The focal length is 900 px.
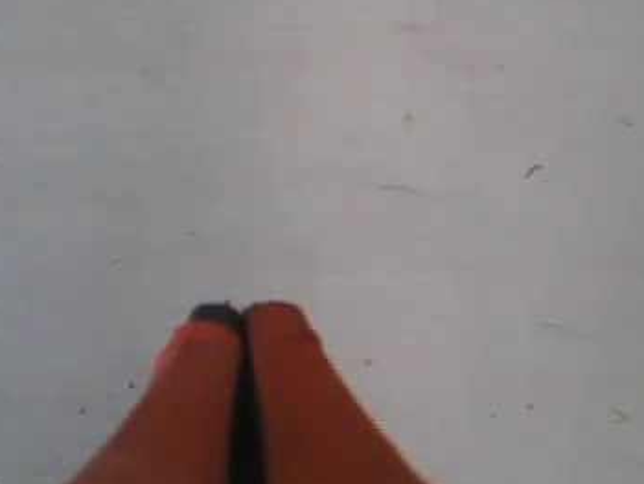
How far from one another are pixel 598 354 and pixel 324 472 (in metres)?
0.18

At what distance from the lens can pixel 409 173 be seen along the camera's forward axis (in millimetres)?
238

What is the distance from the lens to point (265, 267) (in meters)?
0.24

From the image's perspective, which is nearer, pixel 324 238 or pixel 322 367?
pixel 322 367

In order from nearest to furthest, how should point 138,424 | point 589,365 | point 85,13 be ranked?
1. point 138,424
2. point 85,13
3. point 589,365

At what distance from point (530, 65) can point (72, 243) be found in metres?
0.13

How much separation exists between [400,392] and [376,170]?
59mm

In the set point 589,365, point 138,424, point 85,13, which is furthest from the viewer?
point 589,365

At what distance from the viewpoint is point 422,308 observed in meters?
0.24

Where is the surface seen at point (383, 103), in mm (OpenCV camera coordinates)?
(16, -36, 234)

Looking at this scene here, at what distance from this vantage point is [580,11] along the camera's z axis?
232 millimetres

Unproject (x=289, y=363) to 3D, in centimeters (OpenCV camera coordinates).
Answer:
(-0.4, 1.3, 10.0)

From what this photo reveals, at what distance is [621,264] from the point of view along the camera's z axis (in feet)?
0.80

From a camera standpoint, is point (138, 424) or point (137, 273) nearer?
point (138, 424)

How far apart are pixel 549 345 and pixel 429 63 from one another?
80mm

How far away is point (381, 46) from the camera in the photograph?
9.11 inches

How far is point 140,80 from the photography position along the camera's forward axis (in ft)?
0.75

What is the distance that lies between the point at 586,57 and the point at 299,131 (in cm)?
7.6

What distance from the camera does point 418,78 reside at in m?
0.23

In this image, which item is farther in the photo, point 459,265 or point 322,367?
point 459,265

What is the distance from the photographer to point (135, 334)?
0.24 meters

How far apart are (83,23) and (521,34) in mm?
113

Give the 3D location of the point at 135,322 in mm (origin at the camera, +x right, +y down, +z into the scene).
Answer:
(-49, 21, 242)
